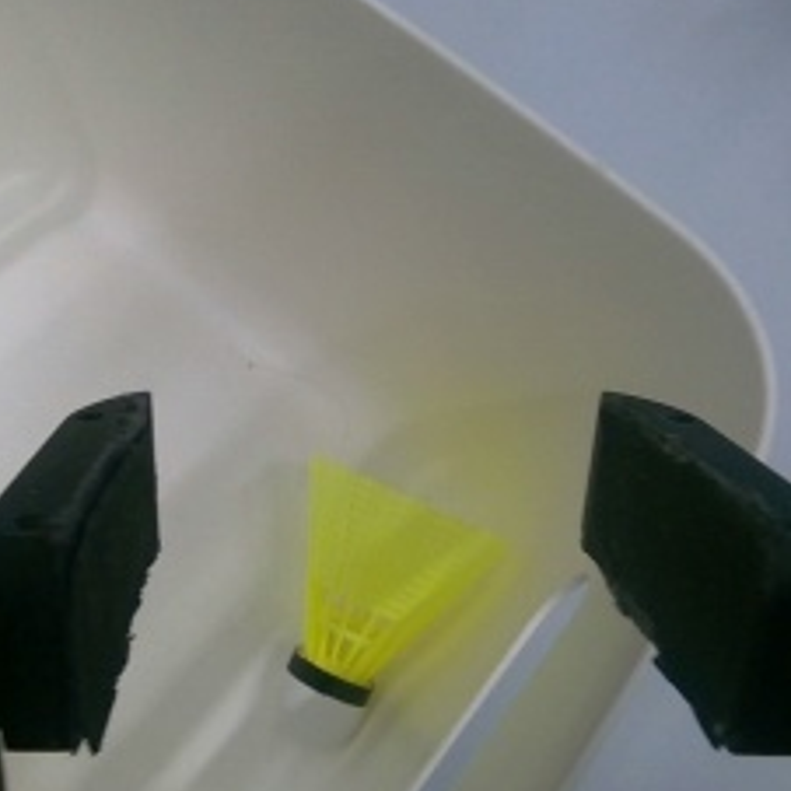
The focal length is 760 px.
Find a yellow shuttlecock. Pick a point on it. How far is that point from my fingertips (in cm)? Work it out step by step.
Where the fingertips would meet: pixel (373, 449), depth ≈ 11.4 cm
Yellow shuttlecock: pixel (397, 558), depth ≈ 21.5 cm
Ahead = object depth - fingertip depth = 21.5 - 11.4 = 10.1 cm
Right of the fingertips ≈ 1.5 cm
Down from the fingertips ≈ 3.7 cm
Distance = √(ahead² + right² + down²) = √(10.1² + 1.5² + 3.7²) = 10.9 cm
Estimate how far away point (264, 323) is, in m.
0.28
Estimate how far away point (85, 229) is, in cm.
29.9
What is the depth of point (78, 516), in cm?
7.4
